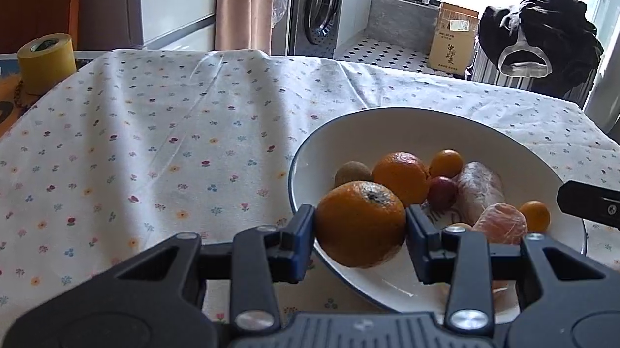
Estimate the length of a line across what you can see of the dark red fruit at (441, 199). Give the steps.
Real size ≈ 2.6 cm
Endpoints: (439, 213), (445, 177)
Apparent size = √((445 - 439)² + (213 - 177)²) = 36 px
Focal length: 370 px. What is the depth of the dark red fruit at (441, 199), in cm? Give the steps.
Depth = focal length × real size / apparent size = 370 × 2.6 / 36 = 26.7 cm
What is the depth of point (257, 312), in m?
0.061
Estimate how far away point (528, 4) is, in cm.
110.3
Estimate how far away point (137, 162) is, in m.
0.243
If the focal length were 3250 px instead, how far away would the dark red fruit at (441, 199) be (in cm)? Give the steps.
Depth = focal length × real size / apparent size = 3250 × 2.6 / 36 = 234.7 cm
